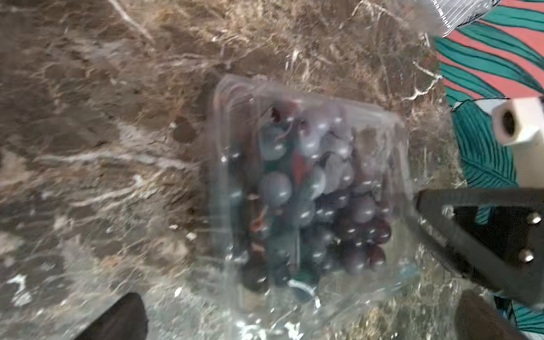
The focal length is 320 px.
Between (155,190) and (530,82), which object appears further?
(530,82)

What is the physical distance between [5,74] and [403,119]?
40.1cm

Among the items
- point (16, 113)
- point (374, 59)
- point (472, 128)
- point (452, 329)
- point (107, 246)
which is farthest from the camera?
point (472, 128)

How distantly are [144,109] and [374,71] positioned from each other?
28.9cm

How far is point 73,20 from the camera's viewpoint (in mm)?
173

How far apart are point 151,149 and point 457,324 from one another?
169mm

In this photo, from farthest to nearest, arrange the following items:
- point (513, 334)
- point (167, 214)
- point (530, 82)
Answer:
point (530, 82), point (167, 214), point (513, 334)

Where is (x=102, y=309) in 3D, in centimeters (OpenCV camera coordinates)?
(-8.2, 6.2, 17.4)

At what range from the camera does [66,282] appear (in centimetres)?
16.6

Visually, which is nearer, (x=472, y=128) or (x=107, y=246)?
(x=107, y=246)

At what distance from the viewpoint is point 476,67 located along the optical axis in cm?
56.2

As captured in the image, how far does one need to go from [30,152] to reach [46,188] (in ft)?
0.06

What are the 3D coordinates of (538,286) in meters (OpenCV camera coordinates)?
(0.146, 0.059, 0.174)

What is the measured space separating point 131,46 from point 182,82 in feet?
0.12

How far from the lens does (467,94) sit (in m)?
0.58

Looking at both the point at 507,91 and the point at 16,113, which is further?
the point at 507,91

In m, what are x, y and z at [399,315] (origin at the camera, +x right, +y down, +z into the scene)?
(0.135, 0.141, 0.348)

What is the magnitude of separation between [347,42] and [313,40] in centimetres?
6.0

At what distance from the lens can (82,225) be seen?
0.17 metres

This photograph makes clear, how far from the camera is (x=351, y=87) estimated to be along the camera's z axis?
34.4 centimetres

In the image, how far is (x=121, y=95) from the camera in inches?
7.37

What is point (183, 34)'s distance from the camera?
215 mm

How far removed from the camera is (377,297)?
0.30 meters
